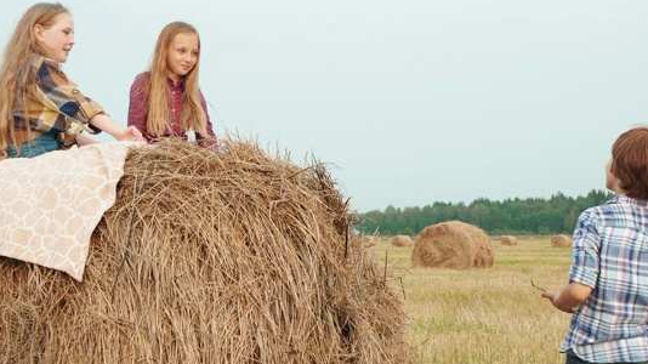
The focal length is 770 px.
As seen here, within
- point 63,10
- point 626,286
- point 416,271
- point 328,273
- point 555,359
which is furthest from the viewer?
point 416,271

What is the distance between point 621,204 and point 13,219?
274 centimetres

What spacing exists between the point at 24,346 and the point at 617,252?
103 inches

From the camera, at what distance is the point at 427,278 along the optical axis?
45.3 ft

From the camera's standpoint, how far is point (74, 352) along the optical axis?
11.0 ft

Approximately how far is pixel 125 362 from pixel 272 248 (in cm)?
80

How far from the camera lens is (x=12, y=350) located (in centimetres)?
356

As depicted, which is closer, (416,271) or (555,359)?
(555,359)

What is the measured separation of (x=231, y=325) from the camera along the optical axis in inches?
131

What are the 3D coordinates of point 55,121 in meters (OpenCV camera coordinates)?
(-1.48, -0.33, 4.29)

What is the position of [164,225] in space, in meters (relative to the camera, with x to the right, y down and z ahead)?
(-0.71, 0.19, 3.47)

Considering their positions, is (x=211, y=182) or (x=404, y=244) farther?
(x=404, y=244)

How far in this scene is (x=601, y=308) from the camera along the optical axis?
315 centimetres

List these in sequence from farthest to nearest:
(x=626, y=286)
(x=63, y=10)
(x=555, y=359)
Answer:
(x=555, y=359) → (x=63, y=10) → (x=626, y=286)

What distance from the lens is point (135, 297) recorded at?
3352 millimetres

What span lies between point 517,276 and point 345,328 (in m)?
11.2

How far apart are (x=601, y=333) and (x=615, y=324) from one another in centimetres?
7

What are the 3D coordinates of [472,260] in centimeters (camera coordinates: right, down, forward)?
(343, 181, 1767)

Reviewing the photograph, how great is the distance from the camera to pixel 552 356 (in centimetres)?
610

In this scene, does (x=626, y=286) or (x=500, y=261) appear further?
(x=500, y=261)

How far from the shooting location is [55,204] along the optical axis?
360cm

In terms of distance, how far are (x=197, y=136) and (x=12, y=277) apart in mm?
1382

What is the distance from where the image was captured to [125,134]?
13.6 feet
